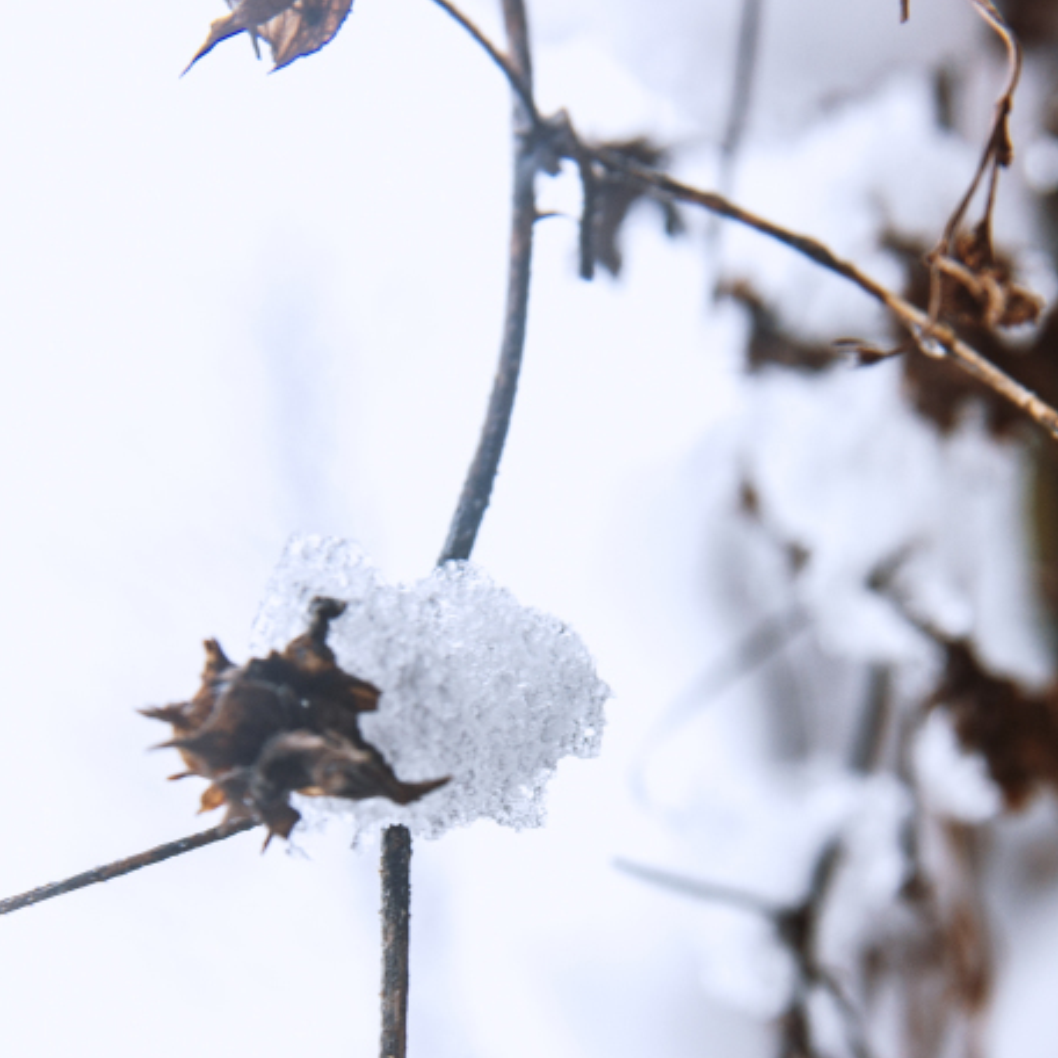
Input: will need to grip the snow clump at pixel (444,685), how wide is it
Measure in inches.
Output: 0.6 inches.
